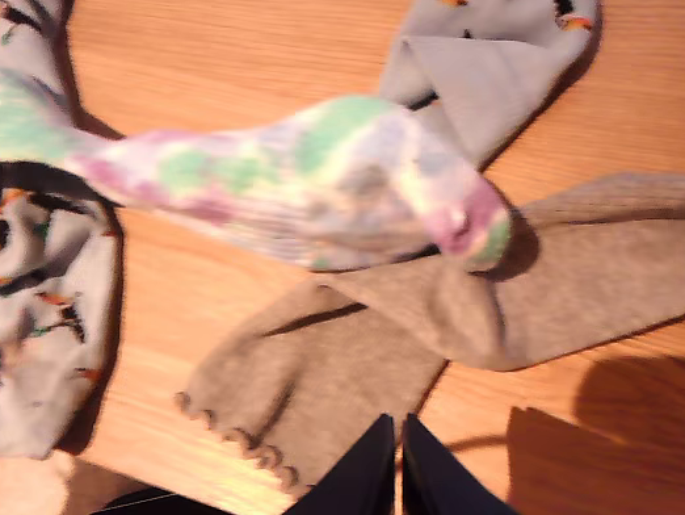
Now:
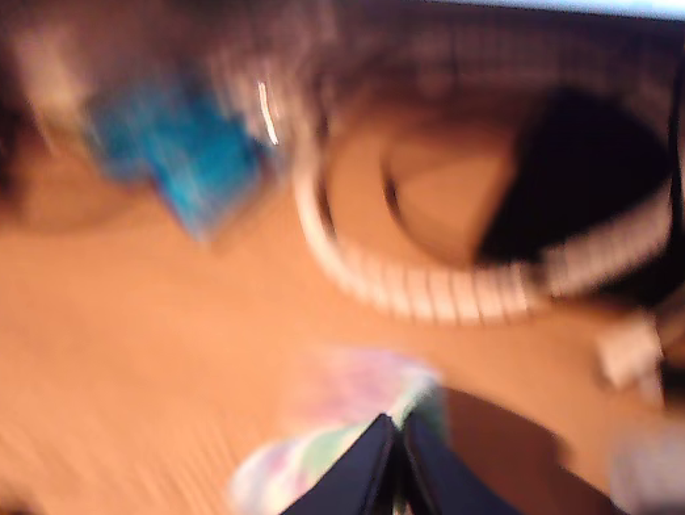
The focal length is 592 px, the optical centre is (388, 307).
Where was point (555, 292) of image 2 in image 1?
out of view
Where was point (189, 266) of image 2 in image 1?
out of view
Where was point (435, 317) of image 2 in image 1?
out of view
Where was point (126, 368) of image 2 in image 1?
out of view
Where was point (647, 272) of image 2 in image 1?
out of view
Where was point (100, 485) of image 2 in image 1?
out of view
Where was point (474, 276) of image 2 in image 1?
out of view
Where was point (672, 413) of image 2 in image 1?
out of view
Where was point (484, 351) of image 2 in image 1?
out of view
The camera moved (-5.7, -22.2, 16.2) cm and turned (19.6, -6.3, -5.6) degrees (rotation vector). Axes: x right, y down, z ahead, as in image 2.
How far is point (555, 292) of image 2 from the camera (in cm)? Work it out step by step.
Match in image 1: out of view, so can't triangulate
Depth by eye ~ 27.7 cm
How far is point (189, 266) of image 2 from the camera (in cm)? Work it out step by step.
Match in image 1: out of view, so can't triangulate
Depth by eye ~ 32.9 cm
